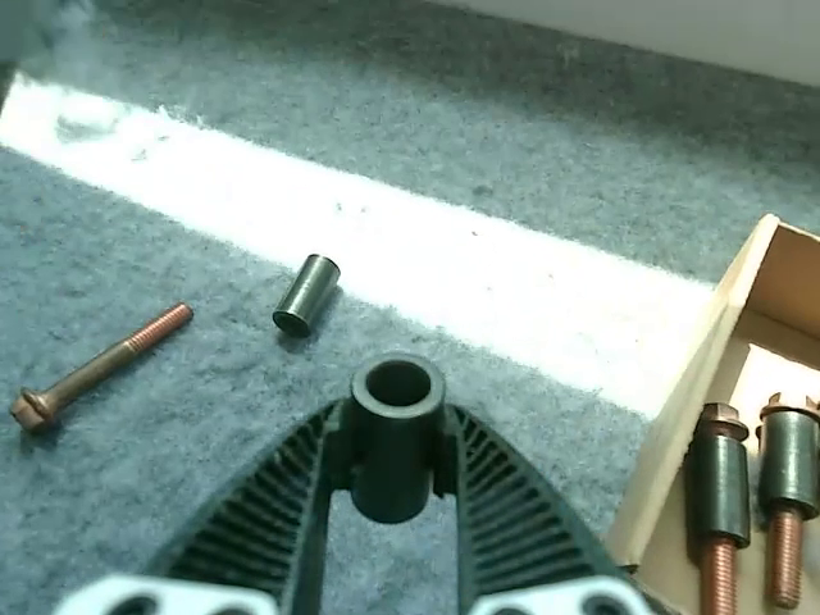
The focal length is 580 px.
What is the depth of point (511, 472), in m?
0.103
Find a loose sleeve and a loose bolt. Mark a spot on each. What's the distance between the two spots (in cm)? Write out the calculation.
Loose sleeve: at (305, 295), depth: about 24.6 cm
Loose bolt: at (101, 365), depth: about 23.2 cm
Offset across the image: about 8.3 cm
Depth offset = 24.6 - 23.2 = 1.4 cm
Distance = sqrt(offset across the image^2 + depth offset^2) = sqrt(8.3^2 + 1.4^2) = 8.4 cm
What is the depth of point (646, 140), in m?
0.333
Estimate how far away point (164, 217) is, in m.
0.293
